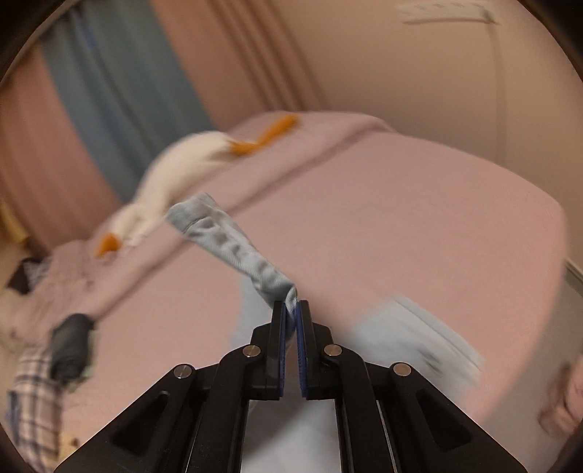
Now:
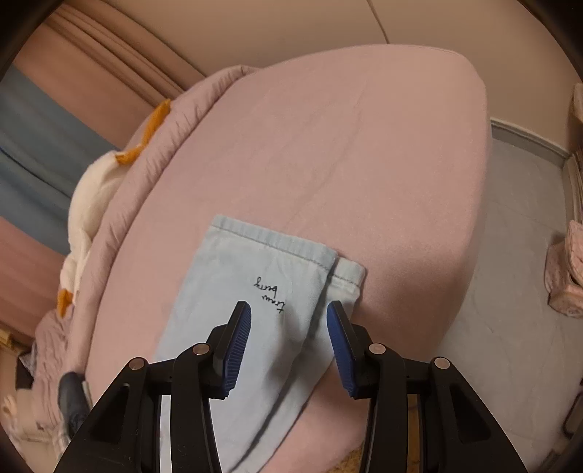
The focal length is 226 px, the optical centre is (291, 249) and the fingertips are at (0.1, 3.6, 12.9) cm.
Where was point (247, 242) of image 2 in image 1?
[417, 321]
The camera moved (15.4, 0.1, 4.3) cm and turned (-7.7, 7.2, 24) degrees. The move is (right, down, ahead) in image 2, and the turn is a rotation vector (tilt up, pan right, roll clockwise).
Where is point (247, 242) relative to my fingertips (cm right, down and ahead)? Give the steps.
In image 1: (417, 321)
Lens distortion: too large to triangulate
Estimated depth ~ 20.6 cm
Right of the camera = (x - centre x) * depth / focal length = (247 - 291) * 20.6 / 226 = -4.0 cm
Down from the camera = (y - centre y) * depth / focal length = (242 - 249) * 20.6 / 226 = -0.6 cm
From the fingertips = (right, down, depth) - fingertips = (-4.0, -0.6, 20.6) - (0.1, 3.6, 12.9) = (-4.1, -4.2, 7.7) cm
If I closed now, would that point be between the fingertips? no
